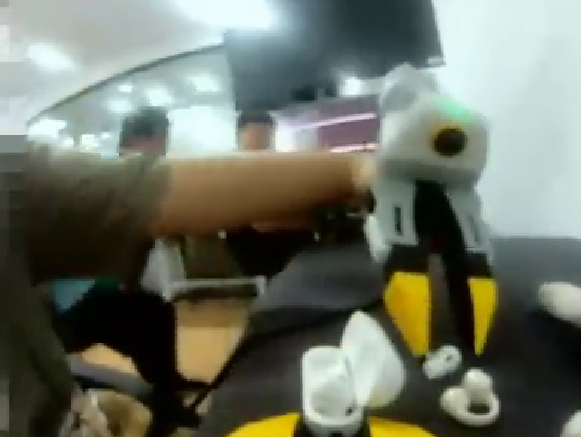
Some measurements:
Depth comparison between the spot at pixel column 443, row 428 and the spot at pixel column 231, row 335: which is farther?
spot at pixel column 231, row 335

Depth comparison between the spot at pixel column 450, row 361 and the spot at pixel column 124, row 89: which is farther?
spot at pixel column 124, row 89

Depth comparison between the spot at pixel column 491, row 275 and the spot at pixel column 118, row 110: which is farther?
spot at pixel column 118, row 110

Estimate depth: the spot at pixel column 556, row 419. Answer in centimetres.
8.0

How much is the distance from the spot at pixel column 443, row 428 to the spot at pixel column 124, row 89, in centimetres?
342.3

